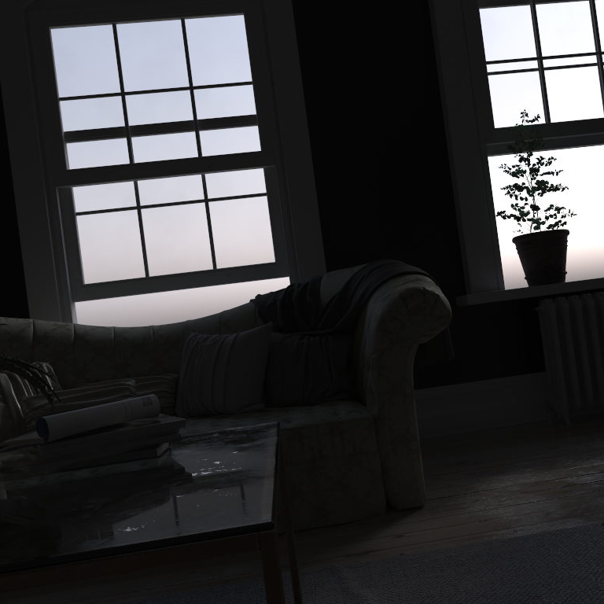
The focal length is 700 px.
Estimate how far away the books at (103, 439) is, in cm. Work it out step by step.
Edge pixels: (39, 451), (186, 422)
Physical size ≈ 36.1 cm
Apparent size = sqrt((186 - 39)^2 + (451 - 422)^2) = 150 px
Distance = focal length * physical size / apparent size = 700 * 36.1 / 150 = 168.5 cm
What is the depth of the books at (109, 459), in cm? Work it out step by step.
Edge pixels: (60, 471), (170, 446)
Physical size ≈ 27.5 cm
Apparent size = sqrt((170 - 60)^2 + (471 - 446)^2) = 113 px
Distance = focal length * physical size / apparent size = 700 * 27.5 / 113 = 170.4 cm
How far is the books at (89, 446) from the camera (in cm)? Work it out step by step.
Edge pixels: (34, 457), (180, 432)
Physical size ≈ 35.9 cm
Apparent size = sqrt((180 - 34)^2 + (457 - 432)^2) = 148 px
Distance = focal length * physical size / apparent size = 700 * 35.9 / 148 = 169.8 cm
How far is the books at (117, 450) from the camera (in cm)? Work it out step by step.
Edge pixels: (36, 458), (177, 440)
Physical size ≈ 34.6 cm
Apparent size = sqrt((177 - 36)^2 + (458 - 440)^2) = 142 px
Distance = focal length * physical size / apparent size = 700 * 34.6 / 142 = 170.6 cm
